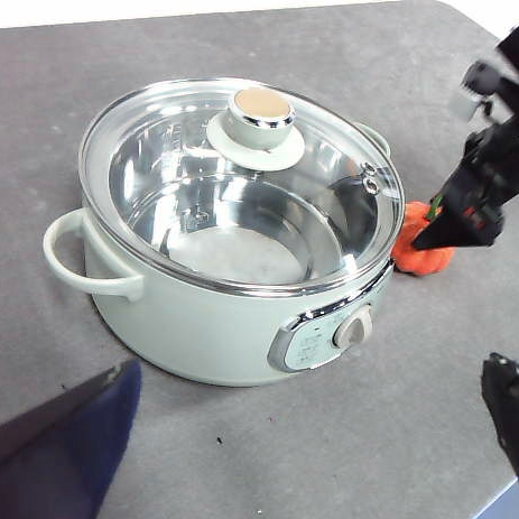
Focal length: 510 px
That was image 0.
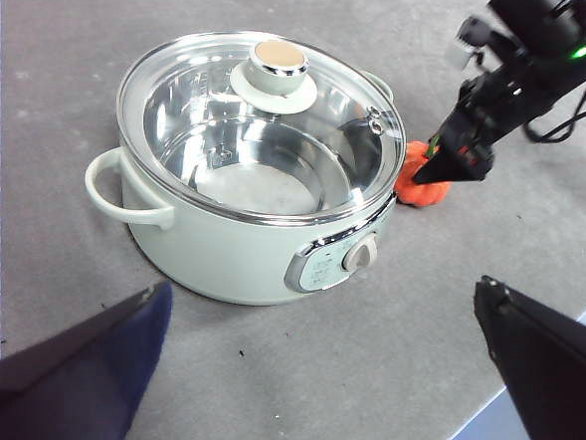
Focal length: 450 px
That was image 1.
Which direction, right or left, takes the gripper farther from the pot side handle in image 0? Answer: right
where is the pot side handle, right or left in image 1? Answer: left
